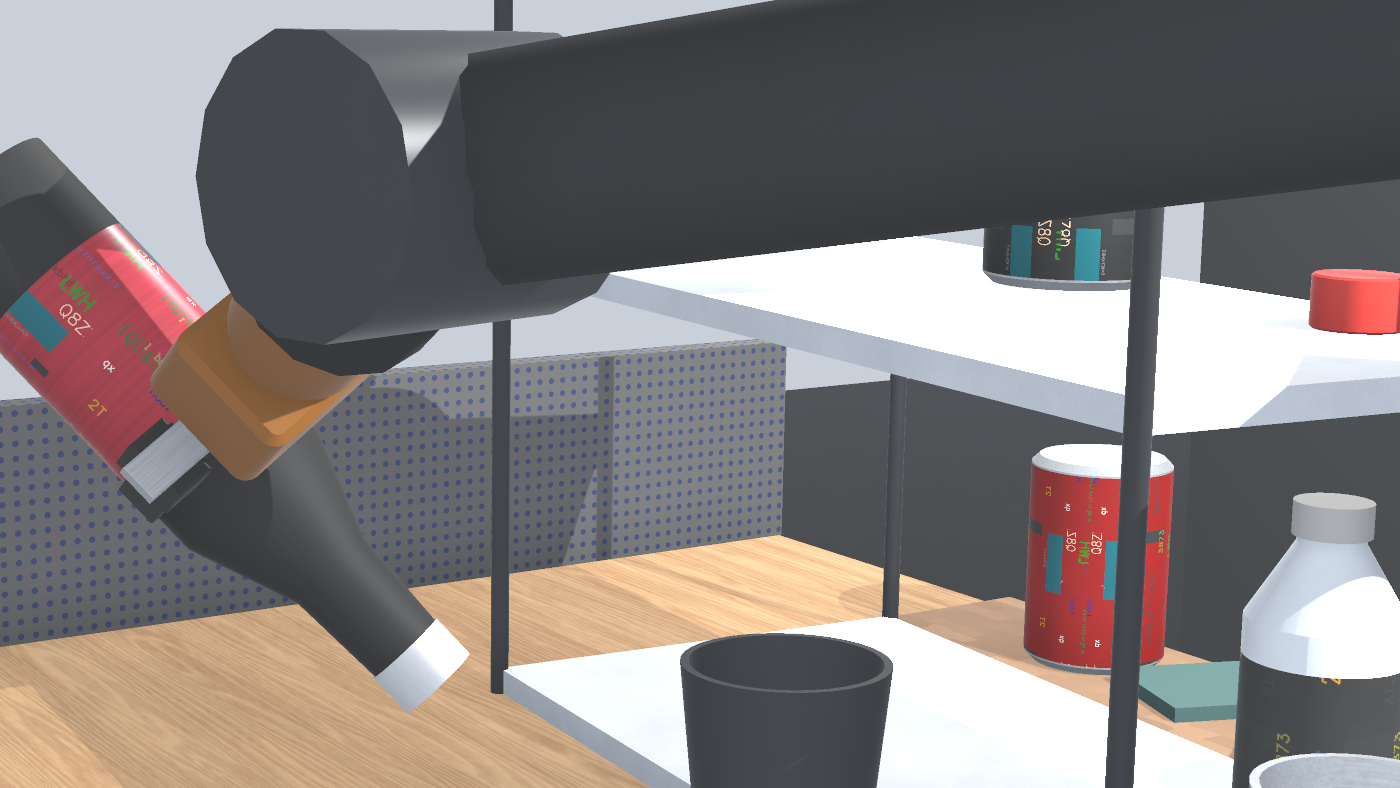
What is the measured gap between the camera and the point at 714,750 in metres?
0.782

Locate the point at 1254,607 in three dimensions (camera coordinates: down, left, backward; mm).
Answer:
(80, -208, -857)

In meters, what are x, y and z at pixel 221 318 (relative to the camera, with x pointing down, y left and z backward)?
(-0.023, 0.145, -0.689)

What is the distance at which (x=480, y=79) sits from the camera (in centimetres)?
56.4

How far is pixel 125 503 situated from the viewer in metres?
1.241

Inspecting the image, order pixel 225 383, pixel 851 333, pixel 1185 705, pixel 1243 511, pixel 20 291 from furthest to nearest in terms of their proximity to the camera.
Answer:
pixel 1243 511 > pixel 1185 705 > pixel 851 333 > pixel 20 291 > pixel 225 383

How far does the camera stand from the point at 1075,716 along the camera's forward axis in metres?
1.074

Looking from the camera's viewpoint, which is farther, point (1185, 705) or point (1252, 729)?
point (1185, 705)

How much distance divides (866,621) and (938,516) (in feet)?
12.340

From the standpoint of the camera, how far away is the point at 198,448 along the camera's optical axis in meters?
0.715

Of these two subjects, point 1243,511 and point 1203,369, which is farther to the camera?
point 1243,511

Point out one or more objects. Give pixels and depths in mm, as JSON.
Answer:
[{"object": "cylinder", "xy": [1355, 301], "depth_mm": 852}]

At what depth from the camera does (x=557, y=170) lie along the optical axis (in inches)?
21.57

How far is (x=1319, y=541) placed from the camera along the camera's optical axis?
2.764 ft

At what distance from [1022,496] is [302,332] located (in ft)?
15.437

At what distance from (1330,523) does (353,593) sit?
1.169 feet

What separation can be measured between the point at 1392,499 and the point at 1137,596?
5.550 feet

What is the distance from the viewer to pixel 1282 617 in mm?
842
